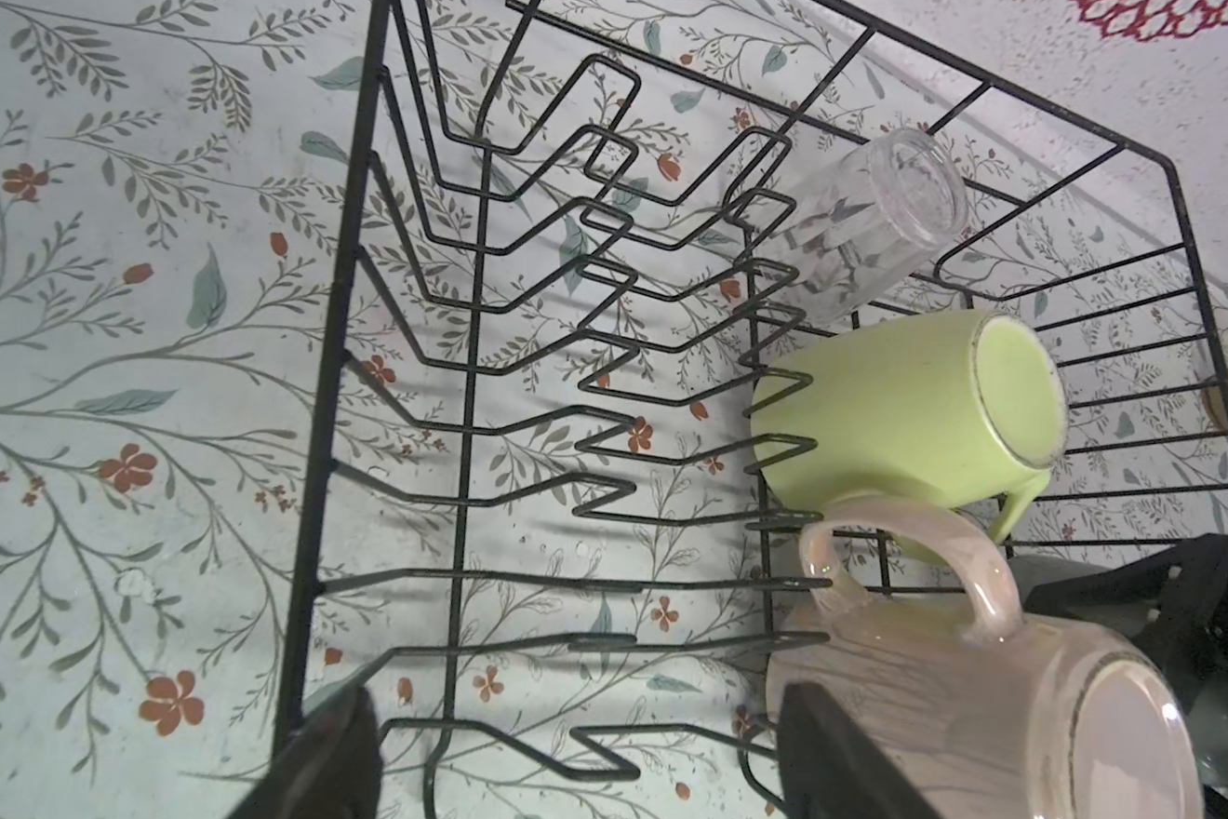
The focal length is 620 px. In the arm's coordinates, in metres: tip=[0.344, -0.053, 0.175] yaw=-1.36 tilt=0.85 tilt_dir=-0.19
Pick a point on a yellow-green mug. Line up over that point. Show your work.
Yellow-green mug: at (934, 405)
Going straight down, the gripper lands at: (401, 633)
Gap right in the picture ~ 0.168 m
Gap up in the picture ~ 0.074 m
Picture right, in the arm's axes = (cos(yaw), sin(yaw)) = (cos(-1.36), sin(-1.36)) = (0.209, -0.978)
Picture up, in the arm's axes = (-sin(yaw), cos(yaw)) = (0.978, 0.209)
Move = gap right * picture right + gap up * picture up = 0.168 * (0.209, -0.978) + 0.074 * (0.978, 0.209) = (0.107, -0.149) m
Target = tip + move = (0.344, -0.053) + (0.107, -0.149) = (0.451, -0.202) m
Length of the move = sqrt(0.107**2 + (-0.149)**2) = 0.183 m
Lined up already (within 0.02 m)? 0.183 >= 0.02, so no
